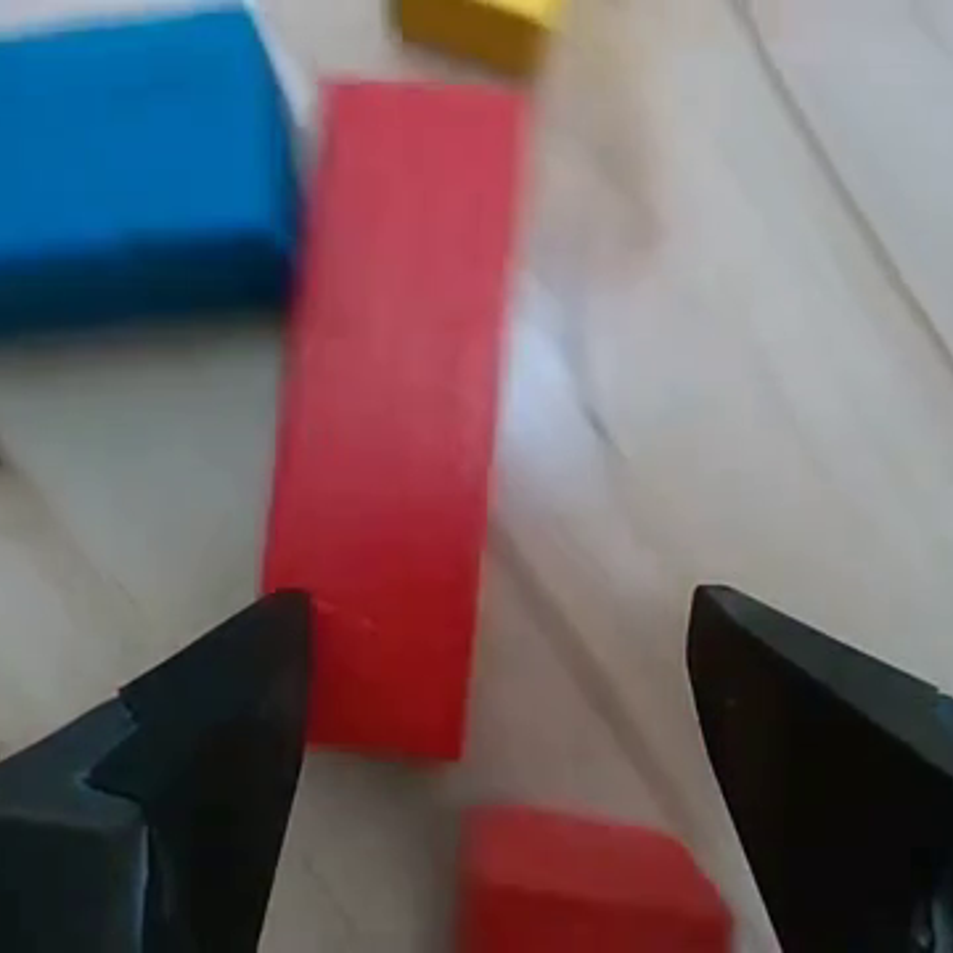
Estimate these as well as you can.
Does the red block at pixel (393, 369) have a width above 3.7 centimeters? Write 1 for yes and 0 for no.

0

Which direction in the image, down or up, should the red block at pixel (393, 369) be moved toward the blue block at pixel (41, 181)?

up

Is the blue block at pixel (41, 181) to the right of the red block at pixel (393, 369) or to the left of it, in the image?

left

